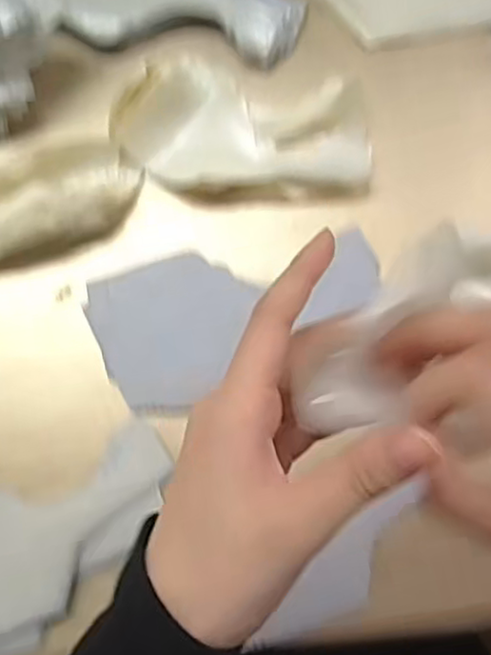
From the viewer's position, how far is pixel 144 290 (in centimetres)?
45.8

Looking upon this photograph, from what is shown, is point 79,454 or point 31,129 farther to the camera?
point 31,129

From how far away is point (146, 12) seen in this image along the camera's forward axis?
48.4 cm

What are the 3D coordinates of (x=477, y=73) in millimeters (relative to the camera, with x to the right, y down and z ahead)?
(167, -183, 499)

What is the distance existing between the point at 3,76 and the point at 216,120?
0.146m

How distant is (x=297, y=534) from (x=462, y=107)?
1.247ft

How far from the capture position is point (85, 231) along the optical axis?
45.3 centimetres

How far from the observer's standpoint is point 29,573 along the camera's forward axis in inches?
16.57

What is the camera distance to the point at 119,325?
1.487 ft

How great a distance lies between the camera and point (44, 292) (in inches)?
18.23

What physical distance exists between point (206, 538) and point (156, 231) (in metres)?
0.272

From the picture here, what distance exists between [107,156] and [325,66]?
0.172m

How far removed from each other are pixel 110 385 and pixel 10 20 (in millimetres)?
239

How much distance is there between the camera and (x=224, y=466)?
0.238 meters

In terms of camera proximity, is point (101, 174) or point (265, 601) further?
point (101, 174)

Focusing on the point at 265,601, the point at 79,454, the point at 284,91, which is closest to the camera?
the point at 265,601

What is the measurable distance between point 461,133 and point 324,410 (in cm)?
31.5

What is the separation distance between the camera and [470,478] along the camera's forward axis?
245 mm

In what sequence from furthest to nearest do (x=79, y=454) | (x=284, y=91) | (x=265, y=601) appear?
(x=284, y=91) > (x=79, y=454) > (x=265, y=601)

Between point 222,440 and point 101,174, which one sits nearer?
point 222,440

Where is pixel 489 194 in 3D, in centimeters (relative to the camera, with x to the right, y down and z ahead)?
(16.7, -9.1, 48.1)

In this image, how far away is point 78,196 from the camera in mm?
448

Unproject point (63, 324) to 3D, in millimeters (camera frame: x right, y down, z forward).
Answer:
(-120, -2, 457)
